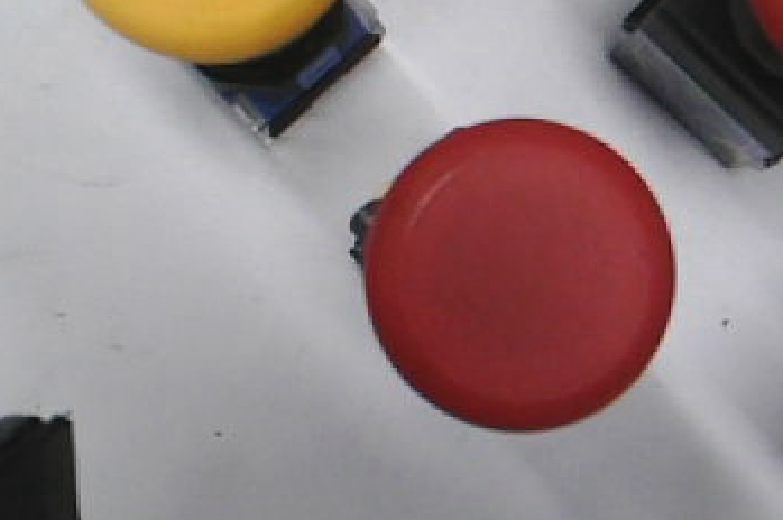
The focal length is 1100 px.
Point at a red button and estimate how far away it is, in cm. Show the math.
Pixel: (514, 247)
Edges: (411, 166), (629, 385)
Size in the image = sqrt((629 - 411)^2 + (385 - 166)^2) = 309 px
Physical size: about 3.8 cm
Depth = focal length * physical size / size in the image = 1100 * 3.8 / 309 = 13.5 cm
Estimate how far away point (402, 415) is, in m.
0.205
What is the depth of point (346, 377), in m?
0.205
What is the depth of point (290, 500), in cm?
20.3
